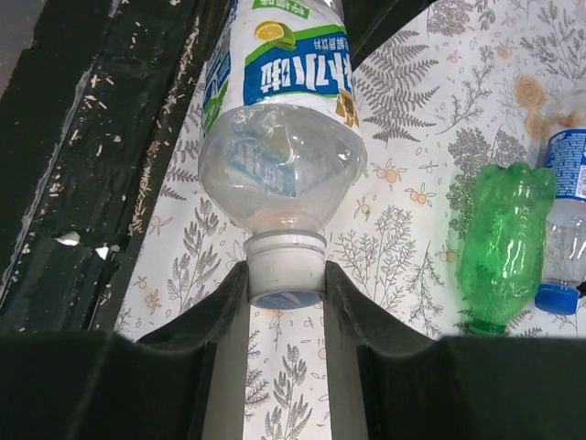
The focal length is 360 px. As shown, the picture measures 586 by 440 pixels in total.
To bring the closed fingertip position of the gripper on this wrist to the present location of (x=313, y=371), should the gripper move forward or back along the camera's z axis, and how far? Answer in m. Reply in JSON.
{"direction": "forward", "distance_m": 0.147}

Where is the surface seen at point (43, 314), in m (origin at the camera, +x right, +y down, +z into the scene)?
(-0.191, 0.069, 0.272)

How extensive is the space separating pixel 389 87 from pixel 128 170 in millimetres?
260

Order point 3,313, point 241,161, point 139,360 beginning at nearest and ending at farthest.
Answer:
point 139,360 → point 241,161 → point 3,313

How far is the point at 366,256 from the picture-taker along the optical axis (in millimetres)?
323

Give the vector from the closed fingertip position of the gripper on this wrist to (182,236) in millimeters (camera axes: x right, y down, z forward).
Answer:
(-90, -8, 148)

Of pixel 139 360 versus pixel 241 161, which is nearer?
pixel 139 360

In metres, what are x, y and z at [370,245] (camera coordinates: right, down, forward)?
(0.069, 0.019, 0.325)

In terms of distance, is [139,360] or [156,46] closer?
[139,360]

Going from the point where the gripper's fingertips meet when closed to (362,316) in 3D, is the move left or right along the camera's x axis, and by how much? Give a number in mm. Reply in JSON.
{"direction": "right", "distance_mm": 18}

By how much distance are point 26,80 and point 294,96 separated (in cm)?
29.0

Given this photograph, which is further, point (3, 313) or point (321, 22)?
point (3, 313)

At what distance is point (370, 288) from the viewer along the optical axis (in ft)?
1.042

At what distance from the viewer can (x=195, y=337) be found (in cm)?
7.4

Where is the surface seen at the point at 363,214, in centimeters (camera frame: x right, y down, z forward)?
(6.4, -0.9, 32.9)

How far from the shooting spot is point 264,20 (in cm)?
14.4

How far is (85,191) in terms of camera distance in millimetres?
295

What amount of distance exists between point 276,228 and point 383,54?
12.03 inches

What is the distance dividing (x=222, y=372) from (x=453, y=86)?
1.285ft

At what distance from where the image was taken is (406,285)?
32.4 centimetres

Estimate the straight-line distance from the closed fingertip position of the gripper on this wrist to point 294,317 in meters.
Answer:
0.163

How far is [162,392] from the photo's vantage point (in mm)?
48

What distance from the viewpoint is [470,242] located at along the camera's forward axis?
0.317m

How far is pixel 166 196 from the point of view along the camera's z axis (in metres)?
0.301

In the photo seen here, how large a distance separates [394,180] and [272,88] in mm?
235

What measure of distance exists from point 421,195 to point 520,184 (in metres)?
0.082

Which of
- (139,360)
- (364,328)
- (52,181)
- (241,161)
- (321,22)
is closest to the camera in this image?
(139,360)
